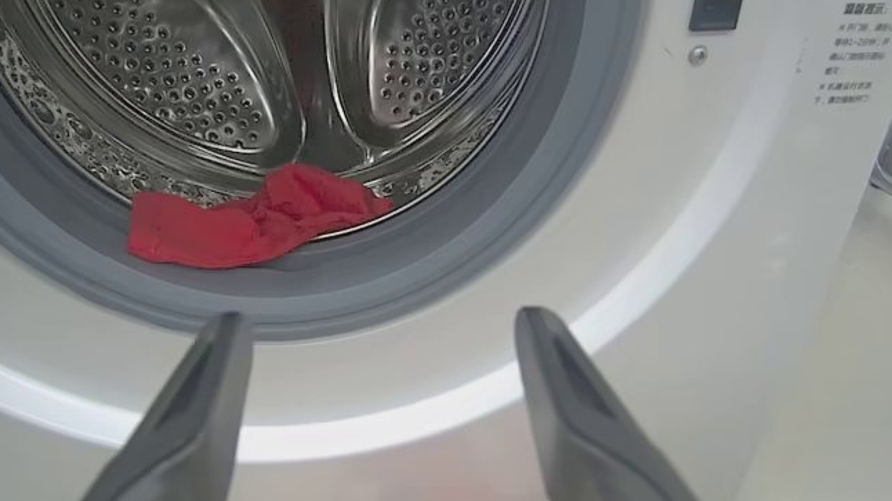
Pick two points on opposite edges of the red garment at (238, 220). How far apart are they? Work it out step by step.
Real size ≈ 12.7 cm
Endpoints: (128, 241), (374, 195)
Apparent size = √((374 - 128)² + (241 - 195)²) = 250 px
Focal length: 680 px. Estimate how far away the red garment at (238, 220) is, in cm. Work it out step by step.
Depth = focal length × real size / apparent size = 680 × 12.7 / 250 = 34.5 cm
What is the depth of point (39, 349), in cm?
34.6
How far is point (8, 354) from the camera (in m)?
0.343
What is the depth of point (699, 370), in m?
0.392
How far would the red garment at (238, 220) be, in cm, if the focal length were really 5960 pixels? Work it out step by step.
Depth = focal length × real size / apparent size = 5960 × 12.7 / 250 = 302.8 cm
